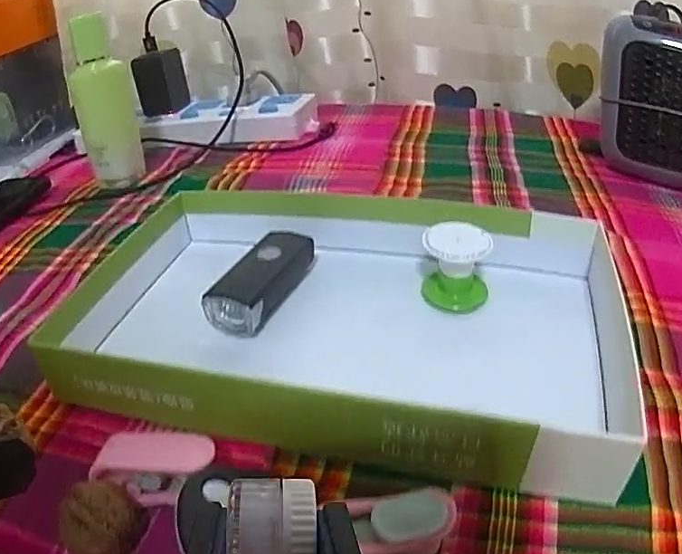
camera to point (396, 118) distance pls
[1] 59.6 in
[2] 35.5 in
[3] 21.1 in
3
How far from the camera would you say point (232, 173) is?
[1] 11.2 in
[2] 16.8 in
2
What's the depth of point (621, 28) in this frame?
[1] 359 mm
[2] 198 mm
1
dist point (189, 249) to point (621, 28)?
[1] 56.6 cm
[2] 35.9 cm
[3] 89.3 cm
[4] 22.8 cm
2
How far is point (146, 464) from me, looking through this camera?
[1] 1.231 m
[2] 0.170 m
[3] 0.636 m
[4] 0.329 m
2
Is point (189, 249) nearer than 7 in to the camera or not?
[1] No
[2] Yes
1
